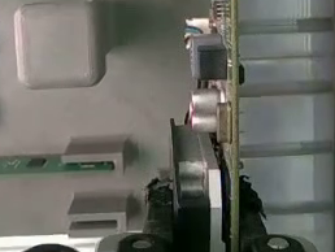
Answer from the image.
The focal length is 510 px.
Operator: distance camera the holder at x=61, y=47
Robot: ~174 millimeters
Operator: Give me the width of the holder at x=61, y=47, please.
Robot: ~30 millimeters
